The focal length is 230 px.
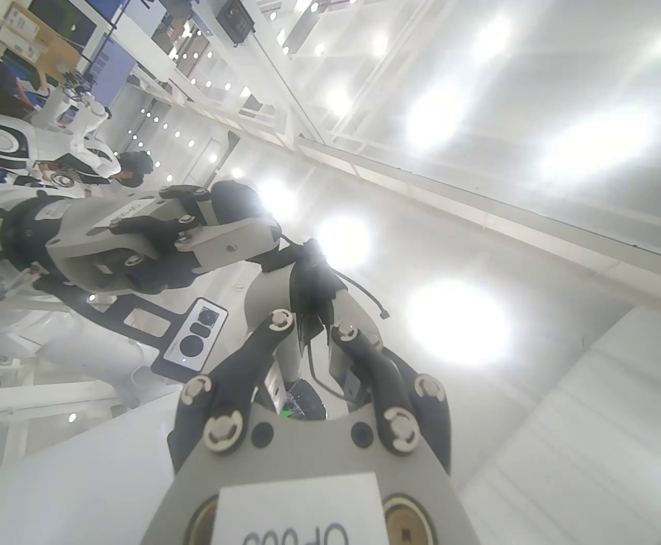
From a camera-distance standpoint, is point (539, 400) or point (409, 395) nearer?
point (409, 395)

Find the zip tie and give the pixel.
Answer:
[368, 296]

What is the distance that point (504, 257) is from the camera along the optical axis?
4.06 metres

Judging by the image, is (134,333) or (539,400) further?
(539,400)

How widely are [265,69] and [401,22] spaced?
300.9 cm

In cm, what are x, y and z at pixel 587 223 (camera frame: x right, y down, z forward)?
(392.7, -69.2, 334.7)

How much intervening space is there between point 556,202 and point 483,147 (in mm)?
1466

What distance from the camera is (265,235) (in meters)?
0.13

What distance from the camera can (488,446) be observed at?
3860mm

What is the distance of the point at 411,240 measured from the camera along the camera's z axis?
185.44 inches

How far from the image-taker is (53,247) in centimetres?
11.5

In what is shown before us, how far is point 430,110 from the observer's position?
14.952ft

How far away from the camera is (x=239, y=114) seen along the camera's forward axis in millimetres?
6233

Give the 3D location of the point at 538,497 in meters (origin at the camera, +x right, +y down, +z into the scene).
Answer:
(3.134, 3.219, 3.269)

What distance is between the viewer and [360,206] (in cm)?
526.3

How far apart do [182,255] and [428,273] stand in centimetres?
495.7

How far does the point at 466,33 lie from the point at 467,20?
0.804 feet

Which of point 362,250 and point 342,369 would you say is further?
point 362,250
